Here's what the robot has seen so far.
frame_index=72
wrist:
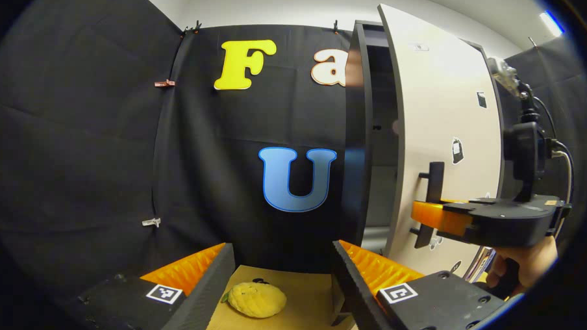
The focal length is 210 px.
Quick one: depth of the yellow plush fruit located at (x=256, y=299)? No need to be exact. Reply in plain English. It's roughly 0.51 metres from the lens.
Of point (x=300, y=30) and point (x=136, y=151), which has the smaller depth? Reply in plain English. I'd say point (x=136, y=151).
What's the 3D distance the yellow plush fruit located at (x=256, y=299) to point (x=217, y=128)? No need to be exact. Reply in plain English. Straight line: 0.78 metres.
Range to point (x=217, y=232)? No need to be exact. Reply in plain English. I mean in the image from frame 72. 0.87 metres.
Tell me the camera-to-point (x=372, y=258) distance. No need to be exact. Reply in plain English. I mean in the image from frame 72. Maybe 0.12 metres.
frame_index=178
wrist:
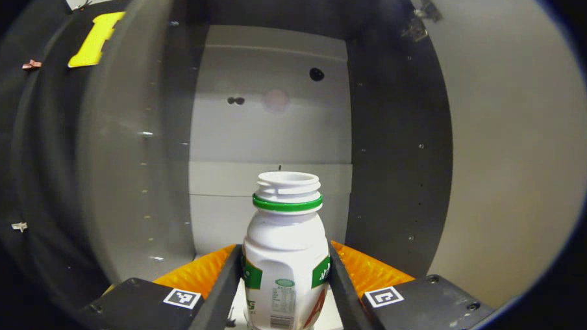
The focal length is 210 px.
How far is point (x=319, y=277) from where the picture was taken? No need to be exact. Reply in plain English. Its depth is about 0.11 metres.
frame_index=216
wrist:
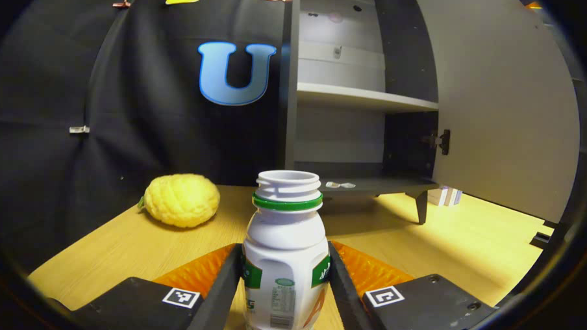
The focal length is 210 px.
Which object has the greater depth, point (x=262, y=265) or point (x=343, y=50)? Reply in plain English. Point (x=343, y=50) is deeper.
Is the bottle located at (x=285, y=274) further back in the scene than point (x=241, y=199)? no
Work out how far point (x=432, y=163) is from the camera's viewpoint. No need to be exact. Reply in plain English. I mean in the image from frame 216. Depth: 0.42 metres.
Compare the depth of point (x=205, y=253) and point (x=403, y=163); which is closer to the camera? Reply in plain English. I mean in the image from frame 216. Looks like point (x=205, y=253).
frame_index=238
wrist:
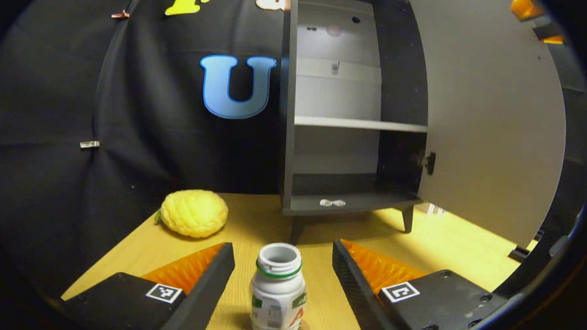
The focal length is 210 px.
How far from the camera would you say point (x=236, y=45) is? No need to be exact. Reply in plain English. The depth is 0.71 metres.
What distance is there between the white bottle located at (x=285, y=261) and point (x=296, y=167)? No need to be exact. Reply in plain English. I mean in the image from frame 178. It's about 0.33 metres.
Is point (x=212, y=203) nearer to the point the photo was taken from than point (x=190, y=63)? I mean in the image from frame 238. yes
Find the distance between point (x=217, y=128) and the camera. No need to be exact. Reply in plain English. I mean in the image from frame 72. Estimated at 0.86 metres.
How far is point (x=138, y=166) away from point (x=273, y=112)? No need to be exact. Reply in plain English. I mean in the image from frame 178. It comes to 0.30 metres.
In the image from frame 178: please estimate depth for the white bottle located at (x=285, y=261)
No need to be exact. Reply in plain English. Around 0.10 metres.
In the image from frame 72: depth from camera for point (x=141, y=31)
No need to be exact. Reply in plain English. 0.55 metres, roughly.
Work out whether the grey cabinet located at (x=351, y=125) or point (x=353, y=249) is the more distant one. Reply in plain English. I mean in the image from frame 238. Looks like the grey cabinet located at (x=351, y=125).
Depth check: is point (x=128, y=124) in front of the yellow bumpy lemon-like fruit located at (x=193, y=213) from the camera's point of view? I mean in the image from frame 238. no
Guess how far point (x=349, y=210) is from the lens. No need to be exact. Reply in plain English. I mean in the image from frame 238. The camera is 0.46 metres from point (x=349, y=210).
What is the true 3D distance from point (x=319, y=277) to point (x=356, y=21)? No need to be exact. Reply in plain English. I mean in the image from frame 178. My estimate is 0.50 metres.
